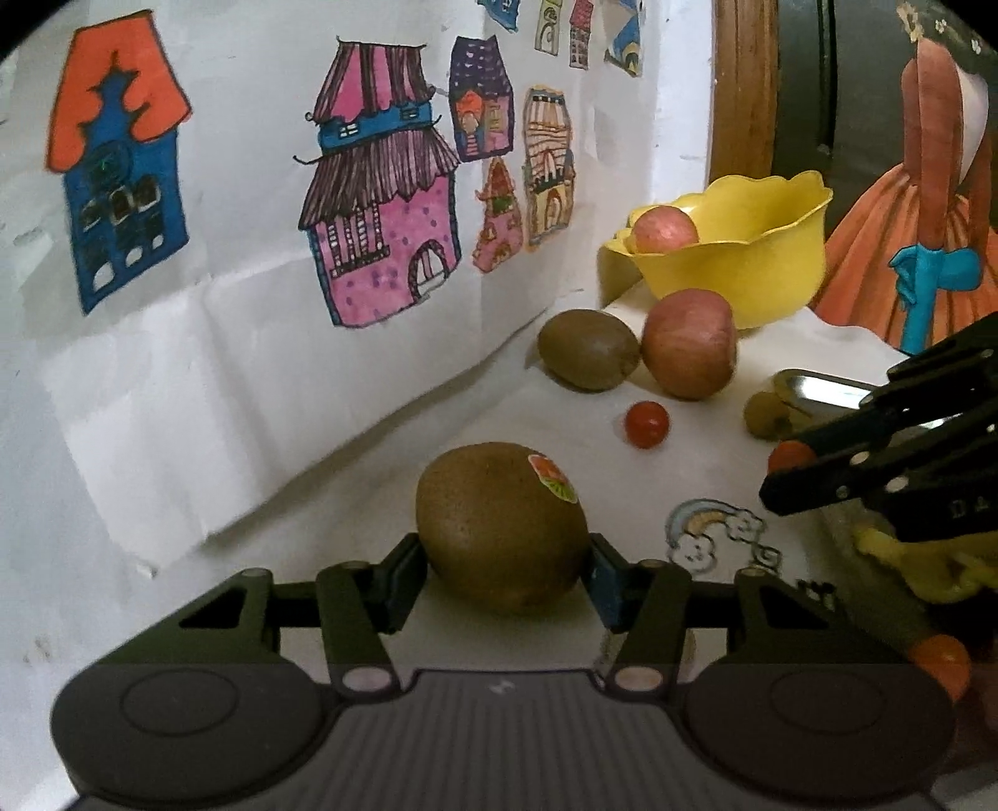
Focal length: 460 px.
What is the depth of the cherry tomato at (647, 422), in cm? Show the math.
Actual span ≈ 2.5 cm
Endpoints: (647, 401), (647, 448)
Apparent span = 448 − 401 = 47 px
Depth = focal length × actual span / apparent span = 460 × 2.5 / 47 = 24.5 cm
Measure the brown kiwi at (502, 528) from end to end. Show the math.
Actual span ≈ 5.7 cm
Endpoints: (472, 445), (533, 611)
Apparent span = √((533 − 472)² + (611 − 445)²) = 177 px
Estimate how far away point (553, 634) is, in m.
0.15
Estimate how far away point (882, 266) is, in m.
0.57
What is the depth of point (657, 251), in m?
0.36
